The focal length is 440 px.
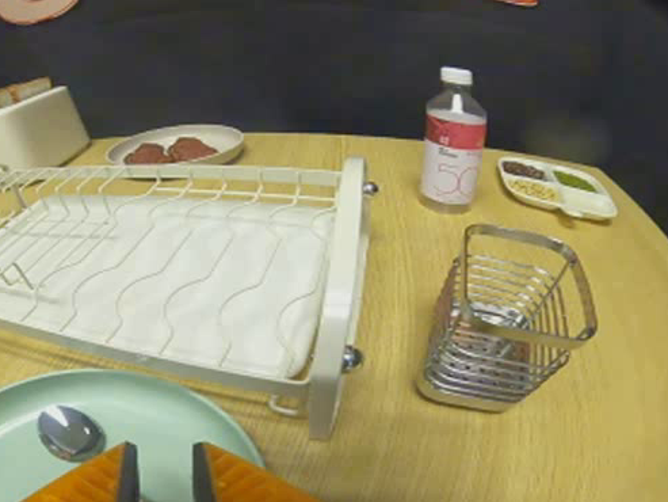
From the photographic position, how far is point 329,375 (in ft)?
0.60

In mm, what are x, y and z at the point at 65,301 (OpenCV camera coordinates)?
(-237, 50, 340)

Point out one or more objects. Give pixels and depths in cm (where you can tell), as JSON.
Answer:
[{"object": "white wire dish rack", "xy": [136, 262]}, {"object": "plastic bottle", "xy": [453, 137], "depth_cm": 42.5}, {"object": "metal wire cutlery basket", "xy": [508, 316]}, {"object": "cream toaster", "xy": [21, 129], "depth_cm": 49.9}]

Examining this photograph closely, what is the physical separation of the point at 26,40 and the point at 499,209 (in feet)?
2.92

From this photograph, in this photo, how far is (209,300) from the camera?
354 millimetres

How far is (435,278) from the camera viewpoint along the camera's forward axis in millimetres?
403

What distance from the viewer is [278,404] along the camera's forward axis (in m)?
0.28

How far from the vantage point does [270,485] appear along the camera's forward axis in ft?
0.35

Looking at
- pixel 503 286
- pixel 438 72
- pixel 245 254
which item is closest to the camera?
pixel 503 286

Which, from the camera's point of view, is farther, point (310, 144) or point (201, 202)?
point (310, 144)

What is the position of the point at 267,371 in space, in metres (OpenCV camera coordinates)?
(-0.044, 0.096, 0.300)

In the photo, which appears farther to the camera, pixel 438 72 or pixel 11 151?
pixel 438 72

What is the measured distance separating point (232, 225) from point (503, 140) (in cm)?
52.0

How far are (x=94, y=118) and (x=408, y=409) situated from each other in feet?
2.70

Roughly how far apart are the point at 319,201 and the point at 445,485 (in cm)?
34.4

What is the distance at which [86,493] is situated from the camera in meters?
0.08

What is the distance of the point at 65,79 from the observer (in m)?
0.71

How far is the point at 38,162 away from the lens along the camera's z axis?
21.45 inches
